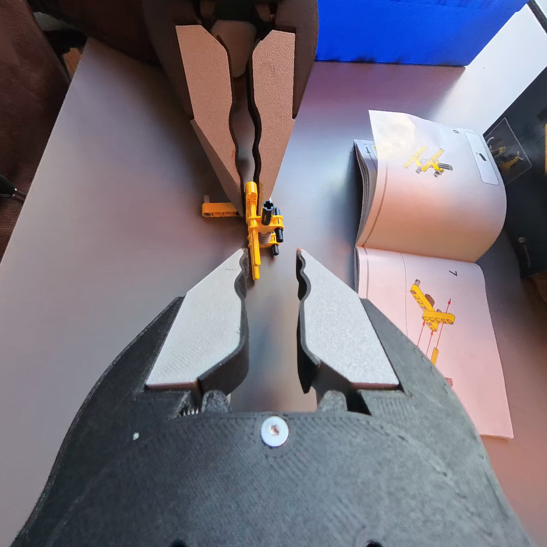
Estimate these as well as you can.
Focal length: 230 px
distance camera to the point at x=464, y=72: 11 in
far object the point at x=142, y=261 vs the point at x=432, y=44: the point at x=432, y=44
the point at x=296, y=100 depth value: 6 in
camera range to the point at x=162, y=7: 5 in
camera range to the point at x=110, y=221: 7 in
